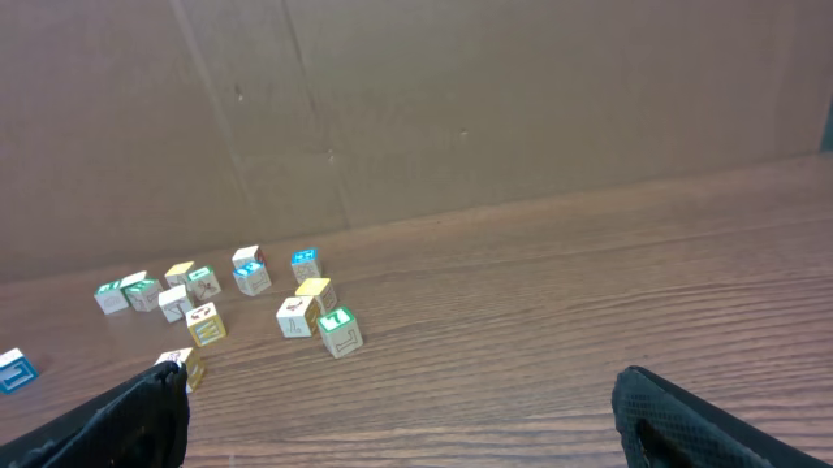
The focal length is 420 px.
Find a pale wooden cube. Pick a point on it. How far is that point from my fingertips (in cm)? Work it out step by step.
Where the fingertips would meet: pixel (411, 387), depth ≈ 9.5 cm
Pale wooden cube: pixel (336, 324), depth ≈ 38.3 cm
Ahead = object depth - fingertip depth = 38.3 - 9.5 = 28.8 cm
Right of the fingertips ≈ -6.9 cm
Down from the fingertips ≈ 4.9 cm
Straight-line distance = sqrt(ahead^2 + right^2 + down^2) = sqrt(28.8^2 + (-6.9)^2 + 4.9^2) = 30.0 cm
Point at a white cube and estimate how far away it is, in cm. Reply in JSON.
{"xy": [175, 299], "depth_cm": 49.7}
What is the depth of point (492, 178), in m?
0.61
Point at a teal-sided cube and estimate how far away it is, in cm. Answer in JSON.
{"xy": [21, 375], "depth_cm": 44.8}
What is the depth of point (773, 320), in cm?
32.5
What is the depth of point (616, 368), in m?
0.32
